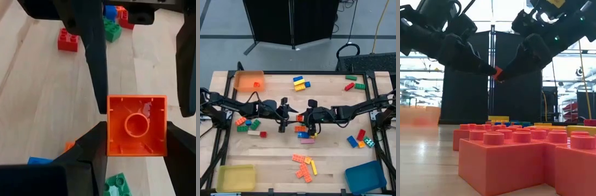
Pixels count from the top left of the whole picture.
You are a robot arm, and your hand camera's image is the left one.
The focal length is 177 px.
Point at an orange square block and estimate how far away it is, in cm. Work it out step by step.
Location: (138, 125)
Opposite edges: (136, 94), (136, 156)
Size in the image = 156 − 94 = 62 px
Physical size ≈ 3.2 cm
Depth = focal length × physical size / size in the image = 177 × 3.2 / 62 = 9.1 cm
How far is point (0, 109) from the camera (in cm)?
21.1
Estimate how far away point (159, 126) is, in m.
0.10
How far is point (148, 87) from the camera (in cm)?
29.1
